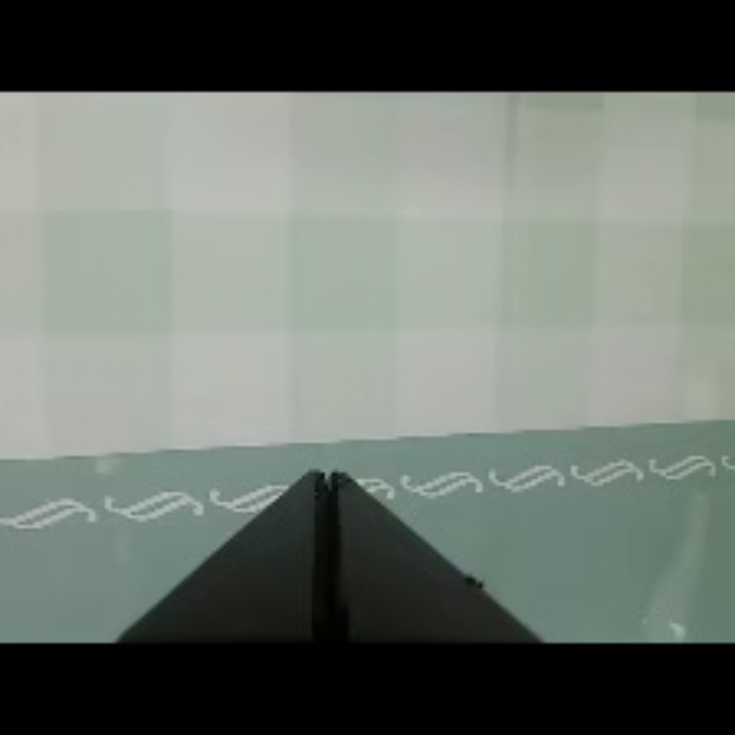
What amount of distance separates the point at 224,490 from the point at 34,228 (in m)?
0.104

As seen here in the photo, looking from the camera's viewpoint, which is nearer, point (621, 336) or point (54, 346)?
point (54, 346)

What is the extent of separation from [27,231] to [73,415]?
0.059 m

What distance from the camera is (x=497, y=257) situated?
28.7cm

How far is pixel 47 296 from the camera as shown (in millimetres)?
247

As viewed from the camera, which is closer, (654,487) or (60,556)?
(60,556)

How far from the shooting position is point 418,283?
0.280m

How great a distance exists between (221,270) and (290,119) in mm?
55

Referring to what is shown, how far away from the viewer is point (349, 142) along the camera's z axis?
26.7 cm

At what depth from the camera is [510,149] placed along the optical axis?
0.283m

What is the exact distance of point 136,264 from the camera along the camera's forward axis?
25.3cm

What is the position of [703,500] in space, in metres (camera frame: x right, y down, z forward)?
(0.149, 0.050, 0.326)

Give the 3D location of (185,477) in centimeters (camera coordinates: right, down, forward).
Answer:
(-5.3, 3.3, 26.6)

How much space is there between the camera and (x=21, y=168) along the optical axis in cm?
24.1

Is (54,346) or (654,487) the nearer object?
(54,346)

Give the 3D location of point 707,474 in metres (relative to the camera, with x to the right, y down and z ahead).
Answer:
(0.150, 0.039, 0.325)

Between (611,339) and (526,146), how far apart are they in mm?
81

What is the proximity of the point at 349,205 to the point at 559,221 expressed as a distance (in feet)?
0.266

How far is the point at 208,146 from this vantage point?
0.255 m

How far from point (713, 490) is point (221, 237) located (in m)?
0.225

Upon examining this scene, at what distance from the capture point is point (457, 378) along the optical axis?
28.8 centimetres
